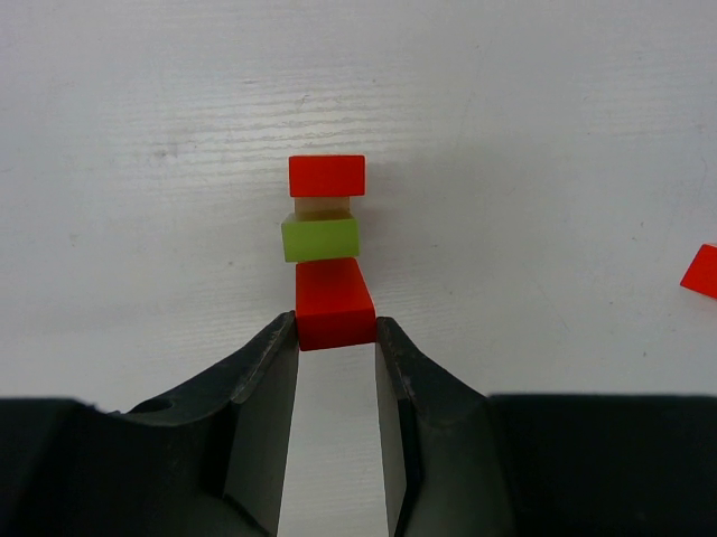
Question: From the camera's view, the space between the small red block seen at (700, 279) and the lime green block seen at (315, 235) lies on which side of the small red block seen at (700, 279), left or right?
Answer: left

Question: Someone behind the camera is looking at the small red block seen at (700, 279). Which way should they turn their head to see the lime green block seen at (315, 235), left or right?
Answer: left

